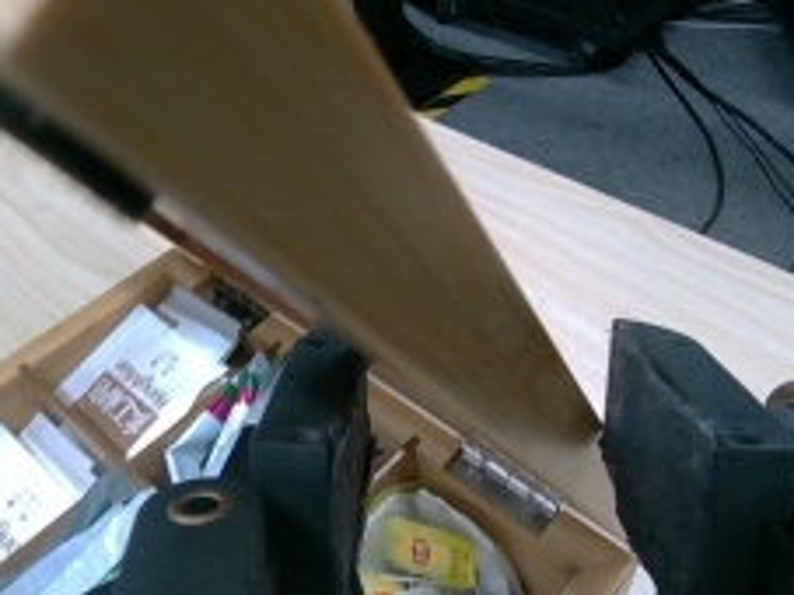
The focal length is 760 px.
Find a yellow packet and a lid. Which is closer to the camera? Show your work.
Yellow packet: pixel (431, 551), depth: about 25.1 cm
Lid: pixel (159, 22), depth: about 3.7 cm
Comparison: 3.7 < 25.1
Closer: lid
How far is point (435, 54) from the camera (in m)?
1.761
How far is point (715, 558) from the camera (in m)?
0.072
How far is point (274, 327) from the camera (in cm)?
29.4
